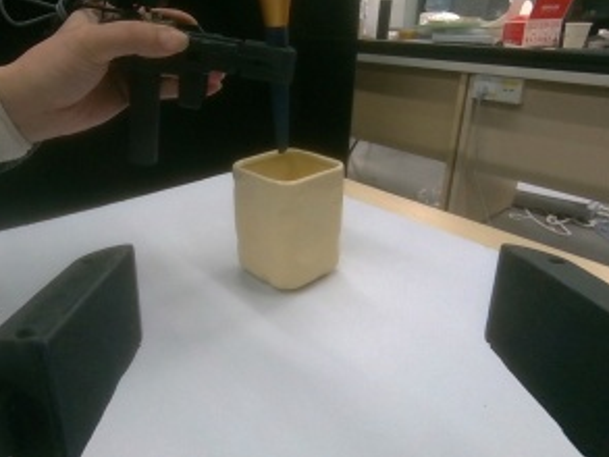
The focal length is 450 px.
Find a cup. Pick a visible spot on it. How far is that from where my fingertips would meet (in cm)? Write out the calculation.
Where the fingertips would meet: at (307, 265), depth ≈ 11.2 cm
Cup: at (296, 202), depth ≈ 37.5 cm
Ahead = object depth - fingertip depth = 37.5 - 11.2 = 26.3 cm
Right of the fingertips ≈ 1.2 cm
Down from the fingertips ≈ -3.6 cm
Total distance = √(ahead² + right² + down²) = √(26.3² + 1.2² + (-3.6)²) = 26.6 cm
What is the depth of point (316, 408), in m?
0.300
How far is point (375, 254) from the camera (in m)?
0.481
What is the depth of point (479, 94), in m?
1.590
